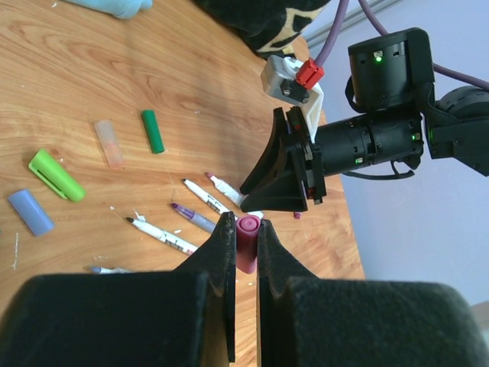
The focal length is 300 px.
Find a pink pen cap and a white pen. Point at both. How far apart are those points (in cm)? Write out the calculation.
Pink pen cap: pixel (104, 128), depth ≈ 24.7 cm
White pen: pixel (163, 236), depth ≈ 26.6 cm
Gap in the image plane ≈ 10.3 cm
Depth gap = 26.6 − 24.7 = 1.9 cm
Distance = √(gap in the image plane² + depth gap²) = √(10.3² + 1.9²) = 10.5 cm
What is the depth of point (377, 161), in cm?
31.4
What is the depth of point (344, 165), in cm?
31.4
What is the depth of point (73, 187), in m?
0.211
